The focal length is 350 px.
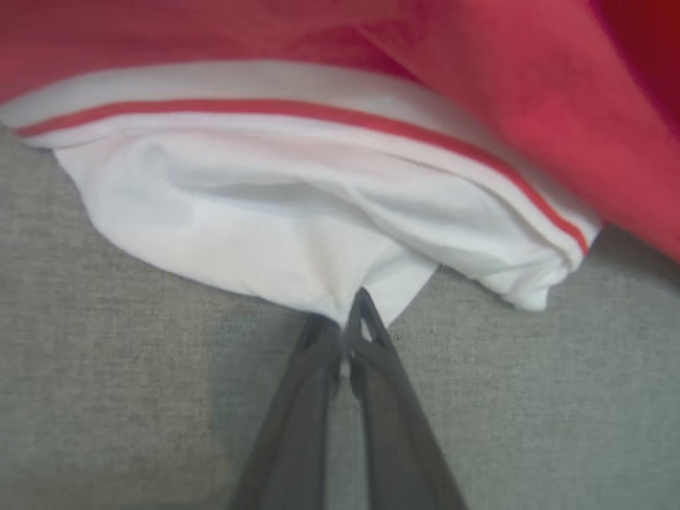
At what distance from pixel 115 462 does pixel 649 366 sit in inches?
6.76

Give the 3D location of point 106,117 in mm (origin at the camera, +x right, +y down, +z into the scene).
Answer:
(-53, -31, 79)

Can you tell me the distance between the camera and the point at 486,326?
0.109 meters

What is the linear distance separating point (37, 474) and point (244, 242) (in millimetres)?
76

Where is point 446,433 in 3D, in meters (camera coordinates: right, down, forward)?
(0.032, 0.054, 0.104)

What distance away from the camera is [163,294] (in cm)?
9.0

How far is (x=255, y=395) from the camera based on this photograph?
9.4cm

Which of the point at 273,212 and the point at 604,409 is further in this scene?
the point at 604,409

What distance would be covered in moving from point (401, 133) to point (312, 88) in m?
0.023

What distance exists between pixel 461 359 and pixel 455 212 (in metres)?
0.049

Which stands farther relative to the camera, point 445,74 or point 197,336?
point 197,336

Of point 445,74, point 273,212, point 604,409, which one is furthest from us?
point 604,409

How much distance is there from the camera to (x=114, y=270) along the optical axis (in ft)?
0.288

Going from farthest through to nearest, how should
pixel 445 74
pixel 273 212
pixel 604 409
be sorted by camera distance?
pixel 604 409 > pixel 273 212 > pixel 445 74

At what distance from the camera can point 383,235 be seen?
3.60 inches

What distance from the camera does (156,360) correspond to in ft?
0.294

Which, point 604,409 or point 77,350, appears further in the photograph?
point 604,409

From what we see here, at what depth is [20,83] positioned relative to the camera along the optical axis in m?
0.074

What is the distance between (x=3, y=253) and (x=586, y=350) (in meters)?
0.171

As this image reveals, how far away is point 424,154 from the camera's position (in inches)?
3.11

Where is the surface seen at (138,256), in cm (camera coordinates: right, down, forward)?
(-4.9, 0.0, 8.7)

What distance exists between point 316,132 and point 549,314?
95 mm

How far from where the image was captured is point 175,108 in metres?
0.079
